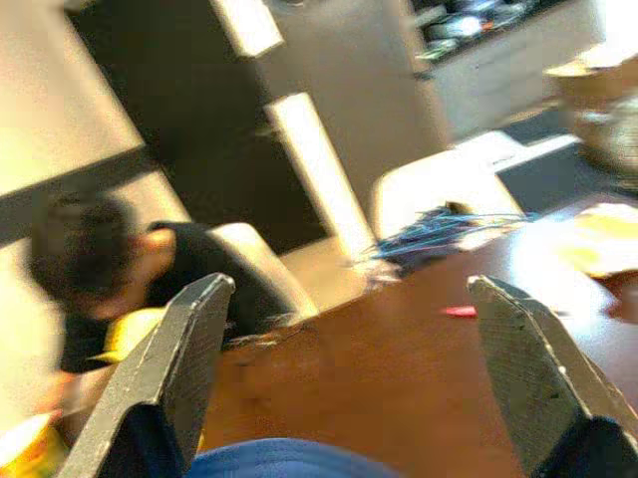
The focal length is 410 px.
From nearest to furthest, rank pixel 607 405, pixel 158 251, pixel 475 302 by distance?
1. pixel 607 405
2. pixel 475 302
3. pixel 158 251

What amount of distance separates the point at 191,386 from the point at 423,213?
3.225 ft

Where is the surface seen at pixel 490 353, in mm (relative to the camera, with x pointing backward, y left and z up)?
(-102, -43, -29)

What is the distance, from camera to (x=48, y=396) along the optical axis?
786 millimetres

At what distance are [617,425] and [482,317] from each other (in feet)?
0.150

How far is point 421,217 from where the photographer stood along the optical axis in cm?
102.1

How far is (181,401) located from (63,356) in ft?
3.046

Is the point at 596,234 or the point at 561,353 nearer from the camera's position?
the point at 561,353

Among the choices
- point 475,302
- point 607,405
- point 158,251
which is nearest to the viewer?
point 607,405

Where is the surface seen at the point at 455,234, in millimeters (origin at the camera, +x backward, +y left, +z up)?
(-937, -307, 5)

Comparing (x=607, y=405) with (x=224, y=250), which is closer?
(x=607, y=405)

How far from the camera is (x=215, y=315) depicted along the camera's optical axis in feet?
0.322

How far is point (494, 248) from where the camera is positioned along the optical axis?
646 millimetres

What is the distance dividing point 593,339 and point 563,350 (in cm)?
40.3

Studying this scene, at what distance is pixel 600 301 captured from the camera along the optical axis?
0.441m

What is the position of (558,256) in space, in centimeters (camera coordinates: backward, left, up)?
(-54.4, -31.8, -2.7)

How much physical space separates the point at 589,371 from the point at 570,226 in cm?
61.1

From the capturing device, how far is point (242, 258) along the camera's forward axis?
2.934 ft

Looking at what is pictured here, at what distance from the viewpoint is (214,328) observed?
9.8 centimetres

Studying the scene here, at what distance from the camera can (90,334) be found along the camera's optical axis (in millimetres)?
809

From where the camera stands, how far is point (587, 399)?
0.067 meters

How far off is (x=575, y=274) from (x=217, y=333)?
0.520 m

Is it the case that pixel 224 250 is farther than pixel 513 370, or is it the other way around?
pixel 224 250
